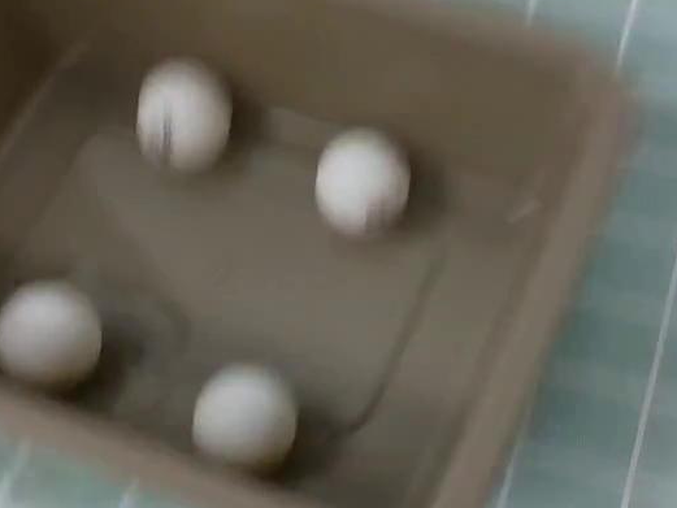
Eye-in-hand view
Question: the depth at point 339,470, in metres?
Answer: Roughly 0.478 m from the viewpoint.

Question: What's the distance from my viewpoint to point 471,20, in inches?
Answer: Its depth is about 18.4 in.

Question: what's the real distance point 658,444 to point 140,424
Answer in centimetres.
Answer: They're about 21.5 cm apart.

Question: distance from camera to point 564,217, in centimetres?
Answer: 41.9 cm from the camera.

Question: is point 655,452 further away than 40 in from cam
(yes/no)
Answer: no

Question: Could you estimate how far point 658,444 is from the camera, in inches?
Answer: Around 18.5 in.

